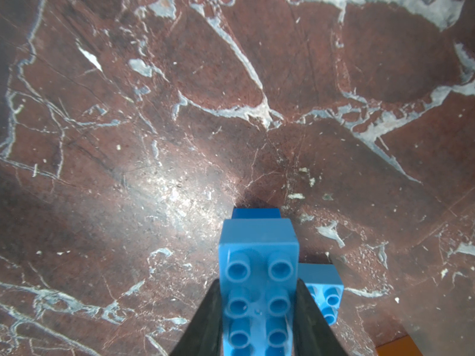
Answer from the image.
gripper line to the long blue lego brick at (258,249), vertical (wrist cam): up 1 inch
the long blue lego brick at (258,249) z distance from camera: 3 inches
